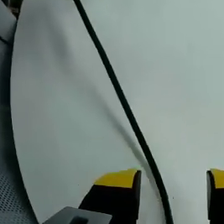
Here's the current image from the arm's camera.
Operator: Pixel (x=112, y=122): less than 0.1 m from camera?
Robot: no
Operator: Would you say pixel (x=181, y=16) is behind pixel (x=103, y=67), depth-wise, from the camera's view?
Robot: yes
Operator: Looking at this photo, what's the depth of pixel (x=130, y=143)?
Robot: 0.183 m
